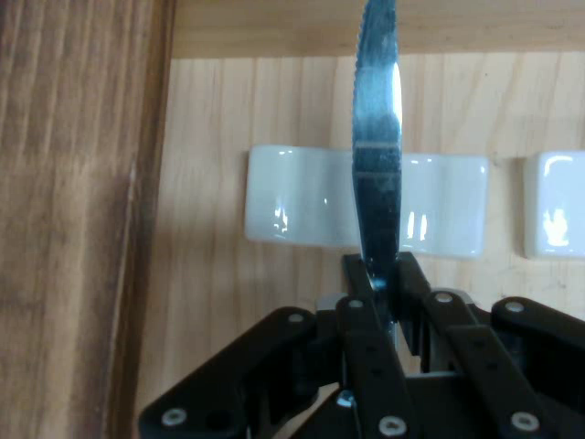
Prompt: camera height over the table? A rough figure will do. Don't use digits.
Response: two hundred forty-nine millimetres

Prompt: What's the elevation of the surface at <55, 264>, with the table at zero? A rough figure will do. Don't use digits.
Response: one hundred seven millimetres

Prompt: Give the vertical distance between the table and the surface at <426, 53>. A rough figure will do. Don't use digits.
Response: zero millimetres

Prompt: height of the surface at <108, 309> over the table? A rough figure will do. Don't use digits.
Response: one hundred seven millimetres

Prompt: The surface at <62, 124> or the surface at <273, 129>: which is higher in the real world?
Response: the surface at <62, 124>

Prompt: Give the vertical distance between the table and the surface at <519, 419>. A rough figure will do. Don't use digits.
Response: one hundred forty-eight millimetres

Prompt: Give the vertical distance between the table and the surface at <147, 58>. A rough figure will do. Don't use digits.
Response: one hundred five millimetres

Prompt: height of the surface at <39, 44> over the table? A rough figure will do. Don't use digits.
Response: one hundred six millimetres

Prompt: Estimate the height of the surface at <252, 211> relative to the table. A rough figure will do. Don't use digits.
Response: seventeen millimetres

